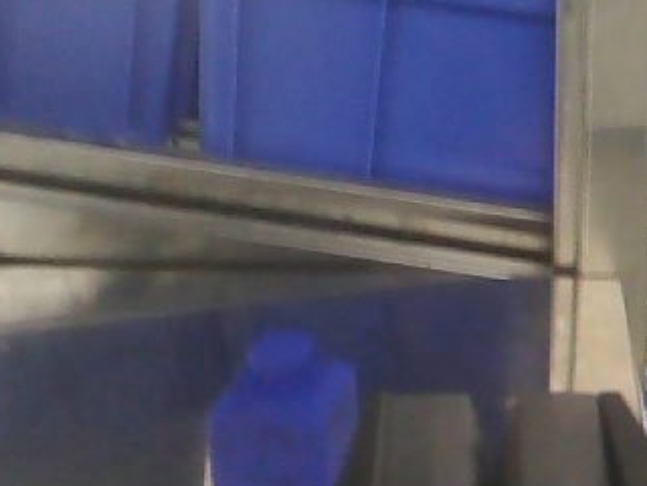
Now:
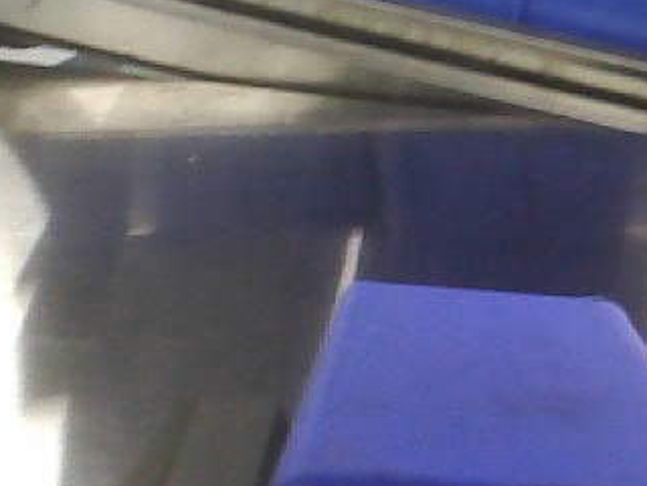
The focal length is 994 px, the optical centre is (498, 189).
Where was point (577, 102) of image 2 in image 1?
[440, 255]
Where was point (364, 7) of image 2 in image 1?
[204, 173]
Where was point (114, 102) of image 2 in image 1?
out of view
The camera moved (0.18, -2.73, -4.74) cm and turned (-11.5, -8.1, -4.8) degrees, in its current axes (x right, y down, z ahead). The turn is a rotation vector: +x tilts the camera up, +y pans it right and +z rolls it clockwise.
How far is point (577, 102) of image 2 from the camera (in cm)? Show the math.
Same point in image 1: (440, 255)
Lens distortion: small
Without the rotation = (440, 255) rotated by (11.5, 8.1, 4.8) degrees = (584, 55)
Shift in y = 55 - 102 = -47 px
Pixels from centre = 55 - 189 = -134 px
Depth = (focal length × move down - pixels from centre × move ahead) / shift = (994 × (-2.73) - (-134) × (-4.74)) / (-47) = (-2713.62 - 635.16) / (-47) = -3348.78 / (-47) = 71.3 cm
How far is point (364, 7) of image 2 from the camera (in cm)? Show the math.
Same point in image 1: (204, 173)
Lens distortion: small
Without the rotation = (204, 173) rotated by (11.5, 8.1, 4.8) degrees = (357, -45)
Shift in y = -45 - 7 = -52 px
Pixels from centre = -45 - 189 = -234 px
Depth = (focal length × move down - pixels from centre × move ahead) / shift = (994 × (-2.73) - (-234) × (-4.74)) / (-52) = (-2713.62 - 1109.16) / (-52) = -3822.78 / (-52) = 73.5 cm
